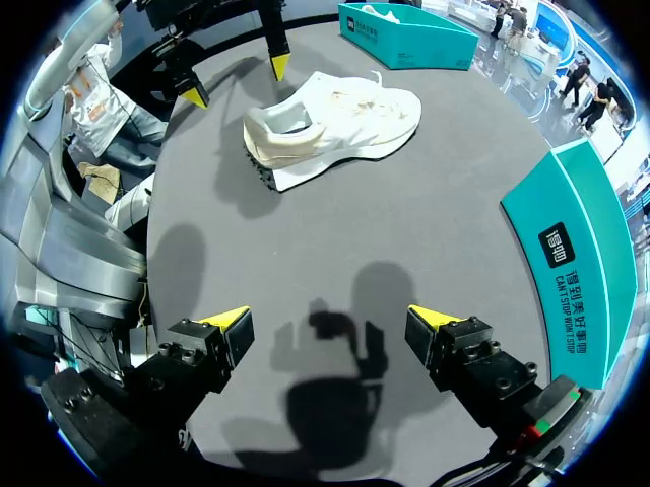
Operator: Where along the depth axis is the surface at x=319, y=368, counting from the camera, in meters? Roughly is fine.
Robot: 0.22 m.
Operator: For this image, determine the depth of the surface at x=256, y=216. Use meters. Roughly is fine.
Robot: 0.30 m.
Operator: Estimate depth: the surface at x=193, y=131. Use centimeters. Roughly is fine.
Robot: 39 cm.
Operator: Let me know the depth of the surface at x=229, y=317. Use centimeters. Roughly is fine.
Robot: 9 cm.
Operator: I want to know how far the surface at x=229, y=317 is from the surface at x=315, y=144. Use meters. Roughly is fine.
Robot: 0.23 m.
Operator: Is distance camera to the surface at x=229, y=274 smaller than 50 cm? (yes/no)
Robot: Yes.
